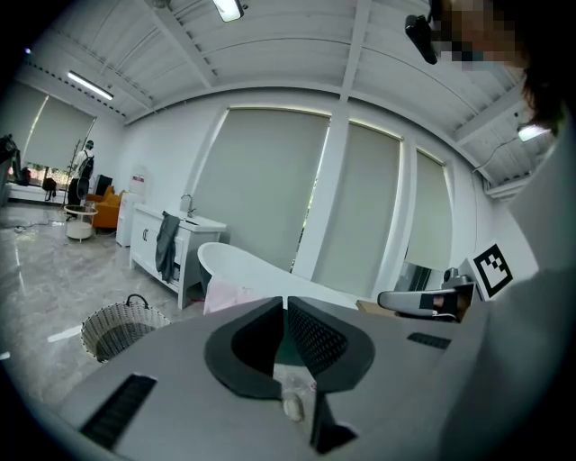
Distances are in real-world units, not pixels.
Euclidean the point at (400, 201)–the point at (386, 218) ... 0.3 m.
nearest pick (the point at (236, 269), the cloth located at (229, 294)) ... The cloth located at (229, 294).
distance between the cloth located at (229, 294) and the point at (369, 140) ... 2.2 m.
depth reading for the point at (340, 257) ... 1.4 m.
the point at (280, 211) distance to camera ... 1.5 m.
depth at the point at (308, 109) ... 1.4 m.
